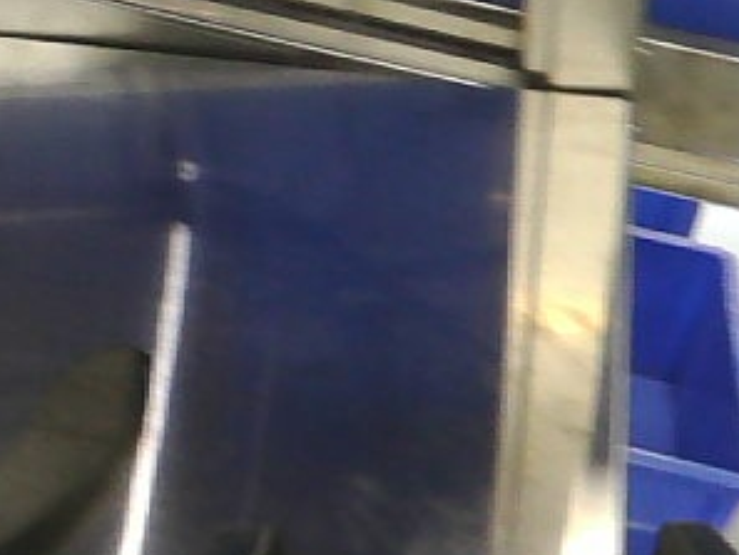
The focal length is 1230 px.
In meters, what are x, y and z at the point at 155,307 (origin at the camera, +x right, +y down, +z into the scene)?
(-0.090, 0.013, 0.531)

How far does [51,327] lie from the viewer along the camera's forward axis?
52.0 cm

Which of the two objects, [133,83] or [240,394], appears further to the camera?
[133,83]

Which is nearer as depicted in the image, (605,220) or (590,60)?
(605,220)

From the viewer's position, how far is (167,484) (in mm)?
447

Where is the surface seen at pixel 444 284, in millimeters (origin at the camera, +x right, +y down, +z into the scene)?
(33, 3, 544)

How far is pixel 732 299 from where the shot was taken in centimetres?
139.4

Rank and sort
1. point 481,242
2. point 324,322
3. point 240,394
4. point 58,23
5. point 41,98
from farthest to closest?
point 58,23
point 41,98
point 481,242
point 324,322
point 240,394

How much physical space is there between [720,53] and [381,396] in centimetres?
36.6

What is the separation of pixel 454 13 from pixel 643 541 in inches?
24.14

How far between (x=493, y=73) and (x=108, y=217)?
0.823ft

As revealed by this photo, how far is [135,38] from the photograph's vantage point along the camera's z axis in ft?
2.415

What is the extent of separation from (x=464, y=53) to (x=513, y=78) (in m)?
0.037

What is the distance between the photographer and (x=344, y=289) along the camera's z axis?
1.776 ft

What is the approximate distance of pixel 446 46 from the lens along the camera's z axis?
0.737 meters

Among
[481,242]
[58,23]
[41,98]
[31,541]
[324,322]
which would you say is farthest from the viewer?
[58,23]

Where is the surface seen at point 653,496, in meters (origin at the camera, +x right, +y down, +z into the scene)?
(0.275, 0.214, 1.174)

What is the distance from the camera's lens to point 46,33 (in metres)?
0.740

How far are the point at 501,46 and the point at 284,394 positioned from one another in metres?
0.326

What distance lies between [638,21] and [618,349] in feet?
0.776

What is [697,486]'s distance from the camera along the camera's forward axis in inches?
45.73

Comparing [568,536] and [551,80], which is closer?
[568,536]

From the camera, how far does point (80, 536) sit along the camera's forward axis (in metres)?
0.428
